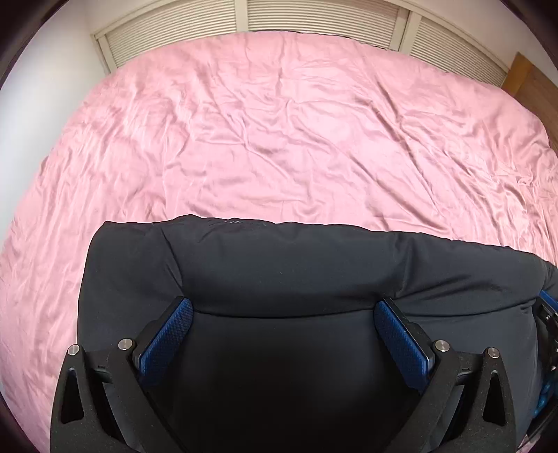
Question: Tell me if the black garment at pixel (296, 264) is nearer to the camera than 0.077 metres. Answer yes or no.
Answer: No.

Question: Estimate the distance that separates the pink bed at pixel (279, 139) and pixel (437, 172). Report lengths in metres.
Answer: 0.269 metres.

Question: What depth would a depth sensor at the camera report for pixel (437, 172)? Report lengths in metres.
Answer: 0.284 metres.

